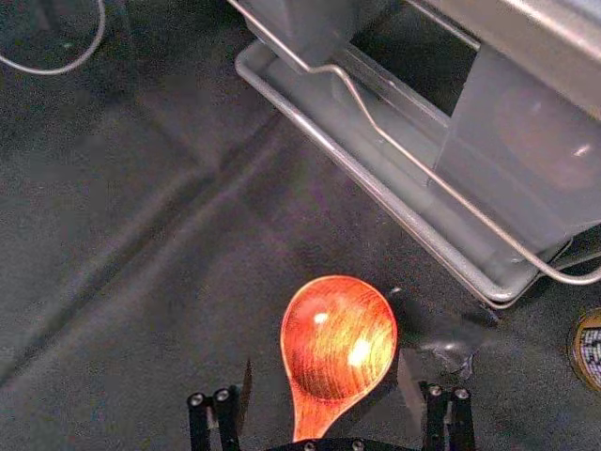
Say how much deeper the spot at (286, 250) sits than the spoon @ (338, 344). 3.7 centimeters
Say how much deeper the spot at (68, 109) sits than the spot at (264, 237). 5.5 centimeters
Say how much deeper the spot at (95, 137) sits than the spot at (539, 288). 8.1 centimeters
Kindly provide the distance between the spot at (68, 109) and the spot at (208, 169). 13.9 centimeters
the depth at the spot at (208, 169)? 26.6 centimeters
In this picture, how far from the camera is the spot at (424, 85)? 25.7 centimeters
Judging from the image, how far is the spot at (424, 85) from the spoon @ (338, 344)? 18.5 centimeters
